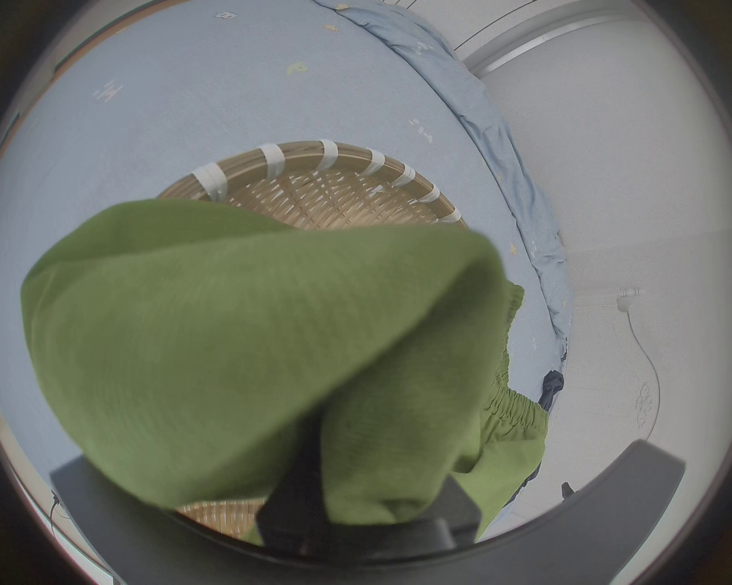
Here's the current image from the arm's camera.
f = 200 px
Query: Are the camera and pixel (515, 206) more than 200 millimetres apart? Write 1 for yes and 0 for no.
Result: 1
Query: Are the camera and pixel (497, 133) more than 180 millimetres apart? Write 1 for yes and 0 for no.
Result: 1
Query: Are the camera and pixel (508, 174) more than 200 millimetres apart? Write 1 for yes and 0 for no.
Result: 1
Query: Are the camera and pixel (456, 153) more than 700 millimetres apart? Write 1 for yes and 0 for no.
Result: 0
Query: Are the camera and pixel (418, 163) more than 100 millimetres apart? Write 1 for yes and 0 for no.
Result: 1
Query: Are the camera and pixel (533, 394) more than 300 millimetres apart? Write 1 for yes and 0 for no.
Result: 1
